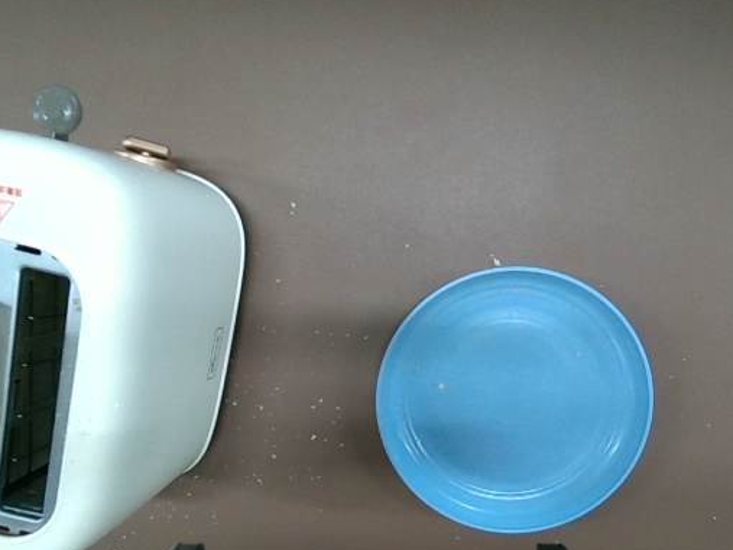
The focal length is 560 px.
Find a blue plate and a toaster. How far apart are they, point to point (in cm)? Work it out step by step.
Blue plate: pixel (516, 388), depth ~ 42.2 cm
Toaster: pixel (106, 256), depth ~ 26.5 cm
Gap in the image plane ~ 23.8 cm
Depth gap = 42.2 - 26.5 = 15.7 cm
Total distance = sqrt(gap in the image plane**2 + depth gap**2) = sqrt(23.8**2 + 15.7**2) = 28.5 cm
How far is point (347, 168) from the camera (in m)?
0.407
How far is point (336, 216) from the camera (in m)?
0.413
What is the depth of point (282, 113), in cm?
40.3
